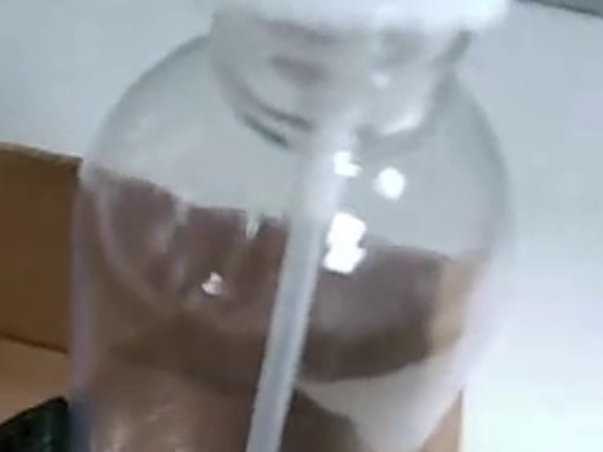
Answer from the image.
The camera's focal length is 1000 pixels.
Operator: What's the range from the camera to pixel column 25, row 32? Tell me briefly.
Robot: Its depth is about 24.7 cm.
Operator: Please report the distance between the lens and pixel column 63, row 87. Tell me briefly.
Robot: 23.7 cm.
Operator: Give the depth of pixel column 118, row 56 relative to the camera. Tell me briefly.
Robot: It's 24.5 cm away.
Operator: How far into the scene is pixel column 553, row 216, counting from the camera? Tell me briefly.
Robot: The camera is 23.3 cm from pixel column 553, row 216.
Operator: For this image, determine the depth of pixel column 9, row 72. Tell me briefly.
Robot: Close to 23.8 cm.
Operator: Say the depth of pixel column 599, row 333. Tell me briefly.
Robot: Roughly 21.4 cm.
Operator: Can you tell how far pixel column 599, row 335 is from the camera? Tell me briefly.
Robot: It's 21.4 cm away.
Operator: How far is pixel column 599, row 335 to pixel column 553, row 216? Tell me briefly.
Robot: Roughly 3.1 cm in a straight line.
